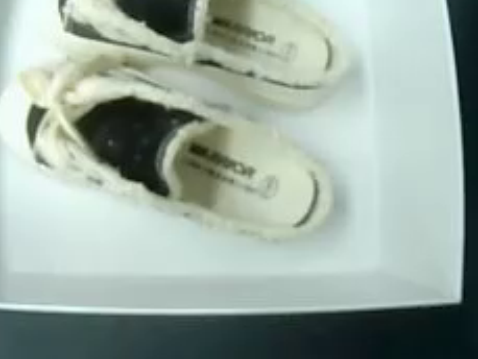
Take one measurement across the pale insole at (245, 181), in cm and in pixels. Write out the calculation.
Real size: about 6.3 cm
Edge pixels: (235, 220), (259, 134)
Apparent size = sqrt((259 - 235)^2 + (220 - 134)^2) = 89 px
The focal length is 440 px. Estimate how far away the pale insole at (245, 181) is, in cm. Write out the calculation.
Depth = focal length * real size / apparent size = 440 * 6.3 / 89 = 31.1 cm
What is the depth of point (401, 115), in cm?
28.3
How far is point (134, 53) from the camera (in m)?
0.290
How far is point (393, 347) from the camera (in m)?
0.347
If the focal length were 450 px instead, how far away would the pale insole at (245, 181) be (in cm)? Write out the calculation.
Depth = focal length * real size / apparent size = 450 * 6.3 / 89 = 31.9 cm
